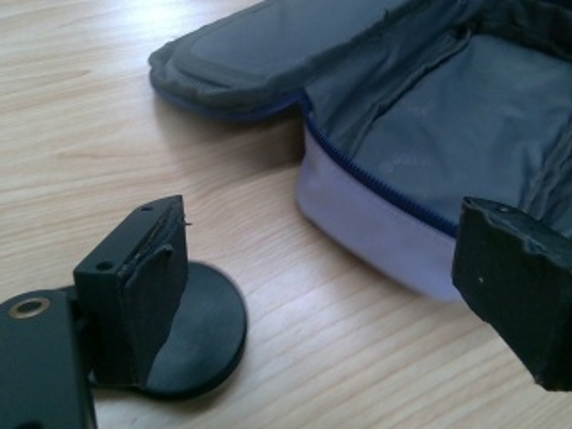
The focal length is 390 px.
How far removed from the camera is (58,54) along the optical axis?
222 millimetres

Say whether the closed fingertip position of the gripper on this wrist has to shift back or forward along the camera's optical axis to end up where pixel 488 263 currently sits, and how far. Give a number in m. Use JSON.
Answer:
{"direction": "back", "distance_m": 0.027}

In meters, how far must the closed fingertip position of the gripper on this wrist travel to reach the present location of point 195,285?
0.053

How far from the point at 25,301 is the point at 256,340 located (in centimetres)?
9.6

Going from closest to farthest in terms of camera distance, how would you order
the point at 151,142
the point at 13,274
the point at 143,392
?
the point at 143,392, the point at 13,274, the point at 151,142

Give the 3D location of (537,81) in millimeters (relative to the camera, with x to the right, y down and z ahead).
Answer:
(154, -82, 238)

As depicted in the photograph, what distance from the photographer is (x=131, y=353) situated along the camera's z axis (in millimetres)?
70

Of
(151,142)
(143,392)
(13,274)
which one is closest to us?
(143,392)

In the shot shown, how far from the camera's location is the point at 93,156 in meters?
0.188

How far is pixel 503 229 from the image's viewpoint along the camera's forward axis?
82 mm

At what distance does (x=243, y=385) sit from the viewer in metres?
0.142

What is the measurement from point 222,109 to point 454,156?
122 mm

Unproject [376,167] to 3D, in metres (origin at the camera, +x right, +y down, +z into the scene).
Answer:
(0.046, -0.024, 0.197)

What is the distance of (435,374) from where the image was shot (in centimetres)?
15.2

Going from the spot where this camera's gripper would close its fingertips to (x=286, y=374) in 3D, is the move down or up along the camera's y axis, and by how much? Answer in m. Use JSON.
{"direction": "down", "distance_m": 0.053}

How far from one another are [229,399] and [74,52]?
0.211m

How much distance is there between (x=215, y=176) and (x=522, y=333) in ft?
0.479

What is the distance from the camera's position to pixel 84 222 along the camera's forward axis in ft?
0.553

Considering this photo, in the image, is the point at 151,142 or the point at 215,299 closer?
the point at 215,299

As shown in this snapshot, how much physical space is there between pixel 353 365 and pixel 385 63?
0.159 meters

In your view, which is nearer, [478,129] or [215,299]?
[215,299]

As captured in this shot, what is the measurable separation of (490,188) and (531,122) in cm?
5.9

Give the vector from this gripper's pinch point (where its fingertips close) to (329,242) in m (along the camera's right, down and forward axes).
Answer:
(0.011, 0.005, 0.064)

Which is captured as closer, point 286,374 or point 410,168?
point 286,374

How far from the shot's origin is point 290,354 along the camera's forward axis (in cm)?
14.9

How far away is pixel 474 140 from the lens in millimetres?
211

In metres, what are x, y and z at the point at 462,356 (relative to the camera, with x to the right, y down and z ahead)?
(0.071, 0.058, 0.157)
